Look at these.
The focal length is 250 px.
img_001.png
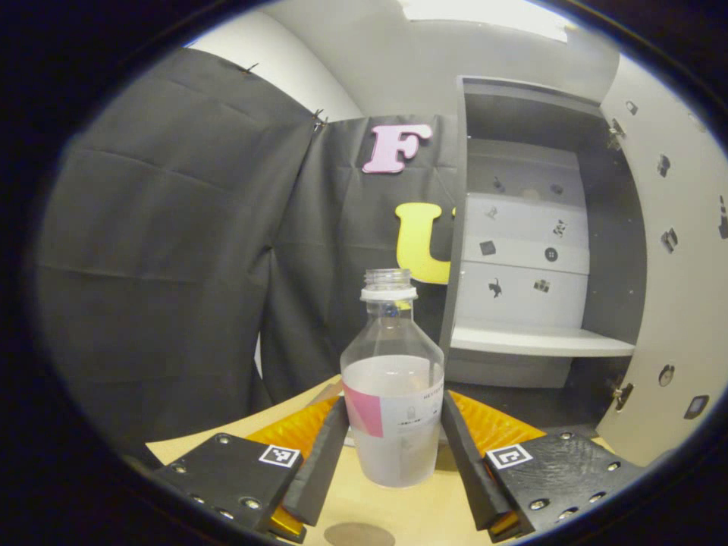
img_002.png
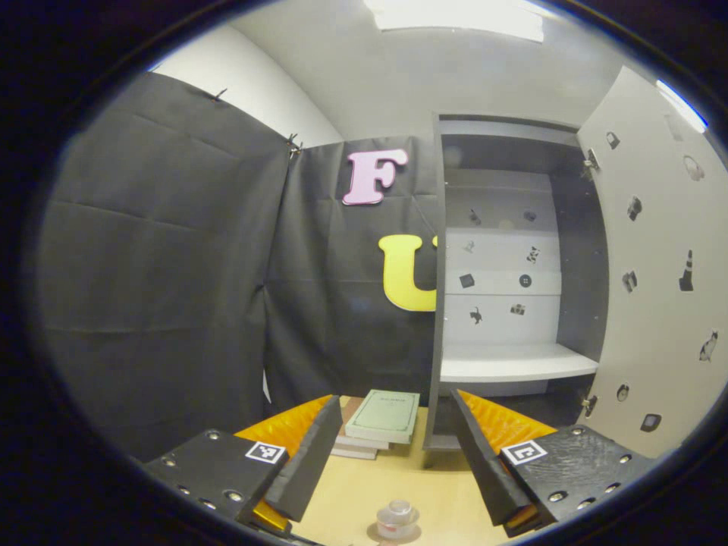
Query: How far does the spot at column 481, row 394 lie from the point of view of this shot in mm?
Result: 621
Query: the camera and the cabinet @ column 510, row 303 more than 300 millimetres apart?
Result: yes
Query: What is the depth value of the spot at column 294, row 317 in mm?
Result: 1031
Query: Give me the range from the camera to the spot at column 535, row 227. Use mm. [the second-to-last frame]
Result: 536
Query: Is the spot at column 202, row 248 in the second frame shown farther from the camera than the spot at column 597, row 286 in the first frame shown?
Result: yes
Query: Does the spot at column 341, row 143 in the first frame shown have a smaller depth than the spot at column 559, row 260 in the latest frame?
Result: no
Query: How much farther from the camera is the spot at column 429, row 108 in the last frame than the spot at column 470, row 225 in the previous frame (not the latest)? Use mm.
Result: 1316
